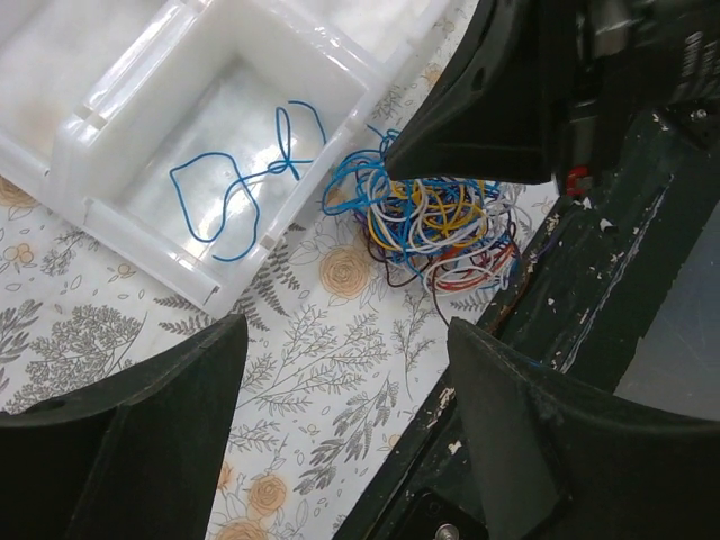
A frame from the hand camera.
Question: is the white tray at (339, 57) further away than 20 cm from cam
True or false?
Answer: True.

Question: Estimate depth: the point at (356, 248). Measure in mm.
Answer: 347

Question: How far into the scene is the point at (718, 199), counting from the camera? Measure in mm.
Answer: 427

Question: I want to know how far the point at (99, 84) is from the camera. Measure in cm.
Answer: 24.1

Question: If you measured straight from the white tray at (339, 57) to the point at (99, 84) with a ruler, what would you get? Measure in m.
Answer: 0.138

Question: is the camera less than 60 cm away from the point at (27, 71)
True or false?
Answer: True.

